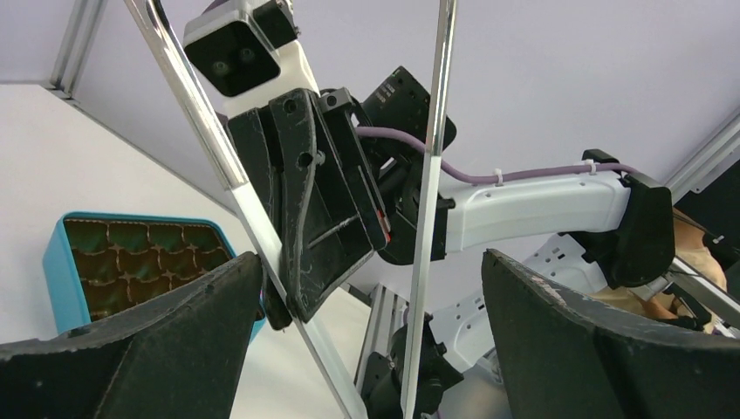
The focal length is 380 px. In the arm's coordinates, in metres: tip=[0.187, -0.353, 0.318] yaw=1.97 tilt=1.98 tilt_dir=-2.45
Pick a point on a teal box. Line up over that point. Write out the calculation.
Teal box: pixel (121, 257)
Where the gripper would land: below the picture
Error right in the picture ≈ -0.165 m
Error up in the picture ≈ 0.230 m
Picture right, in the arm's axes = (cos(yaw), sin(yaw)) = (cos(1.97), sin(1.97)) = (-0.389, 0.921)
Picture up, in the arm's axes = (-sin(yaw), cos(yaw)) = (-0.921, -0.389)
Move = error right × picture right + error up × picture up = -0.165 × (-0.389, 0.921) + 0.230 × (-0.921, -0.389) = (-0.148, -0.241) m
New position = tip + move = (0.187, -0.353) + (-0.148, -0.241) = (0.039, -0.594) m
Length of the move = √((-0.148)² + (-0.241)²) = 0.283 m
Lined up before the move (within 0.02 m)? 0.283 ≥ 0.02, so no
